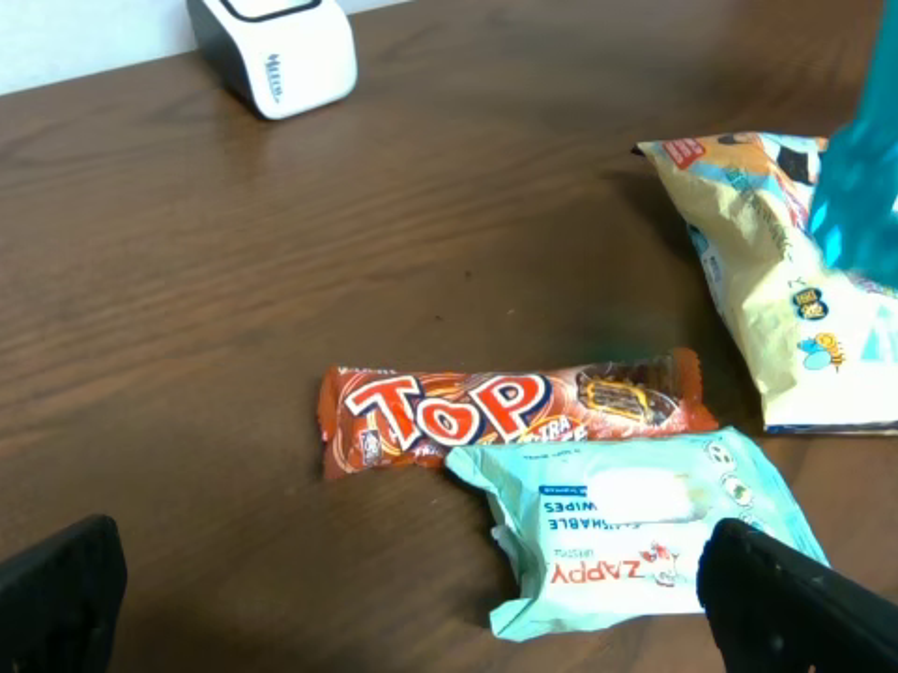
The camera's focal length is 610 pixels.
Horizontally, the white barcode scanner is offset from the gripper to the left.
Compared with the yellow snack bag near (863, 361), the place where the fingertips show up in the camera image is lower.
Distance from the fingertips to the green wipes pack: 5.4 in.
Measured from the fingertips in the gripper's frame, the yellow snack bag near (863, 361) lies 7.3 in right, 1.7 in down and 5.7 in forward.
